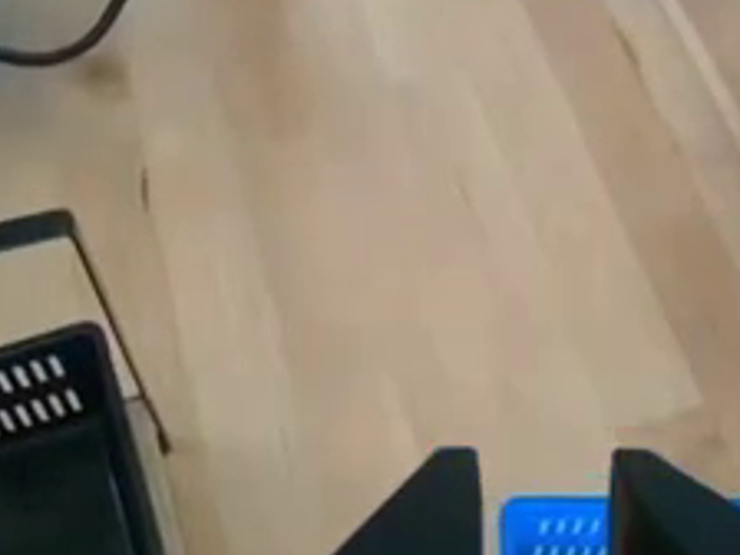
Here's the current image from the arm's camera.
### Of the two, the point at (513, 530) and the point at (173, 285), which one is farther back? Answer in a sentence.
Of the point at (513, 530) and the point at (173, 285), the one sitting further away is the point at (173, 285).

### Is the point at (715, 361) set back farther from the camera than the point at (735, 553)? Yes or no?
yes

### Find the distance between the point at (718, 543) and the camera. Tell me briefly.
The scene depth at the point at (718, 543) is 8.2 cm.

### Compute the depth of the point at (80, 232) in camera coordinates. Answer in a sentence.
From where the picture was taken, the point at (80, 232) is about 55.4 cm away.

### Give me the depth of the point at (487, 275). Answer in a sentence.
The camera is separated from the point at (487, 275) by 54.5 cm.

